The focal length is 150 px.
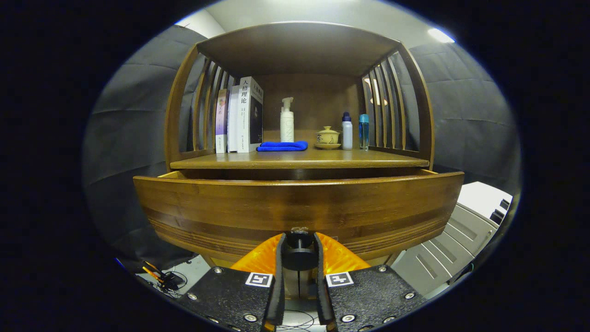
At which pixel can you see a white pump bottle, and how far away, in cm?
(286, 120), 44.8 cm

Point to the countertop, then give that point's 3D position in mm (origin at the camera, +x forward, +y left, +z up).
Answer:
(300, 160), at (227, -3, 20)

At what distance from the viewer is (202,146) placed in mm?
357

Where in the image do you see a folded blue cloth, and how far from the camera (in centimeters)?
[283,146], 41.9 centimeters

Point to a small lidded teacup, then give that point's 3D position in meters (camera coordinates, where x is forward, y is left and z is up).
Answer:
[327,137], at (0.447, -0.091, 0.121)

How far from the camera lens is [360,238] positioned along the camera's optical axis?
0.148m

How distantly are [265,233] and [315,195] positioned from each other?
2.86 inches

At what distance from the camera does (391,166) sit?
0.723 ft

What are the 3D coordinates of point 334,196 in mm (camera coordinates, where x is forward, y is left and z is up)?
(136, -34, -26)

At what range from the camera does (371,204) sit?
138 millimetres

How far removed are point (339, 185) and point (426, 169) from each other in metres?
0.228

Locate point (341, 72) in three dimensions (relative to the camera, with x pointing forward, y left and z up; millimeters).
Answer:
(440, -167, 441)

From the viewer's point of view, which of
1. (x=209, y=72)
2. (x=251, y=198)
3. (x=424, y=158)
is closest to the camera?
(x=251, y=198)

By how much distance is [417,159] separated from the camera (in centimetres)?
22.3

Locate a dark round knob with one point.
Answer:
(298, 251)

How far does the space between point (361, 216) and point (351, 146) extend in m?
0.363

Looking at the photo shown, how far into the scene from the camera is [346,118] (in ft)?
1.419

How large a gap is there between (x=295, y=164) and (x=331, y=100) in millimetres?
442

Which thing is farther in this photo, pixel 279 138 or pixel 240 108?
pixel 279 138

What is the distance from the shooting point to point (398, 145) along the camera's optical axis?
326 mm

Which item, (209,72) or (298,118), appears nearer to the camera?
(209,72)

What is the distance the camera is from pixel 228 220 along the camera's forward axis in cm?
14.5
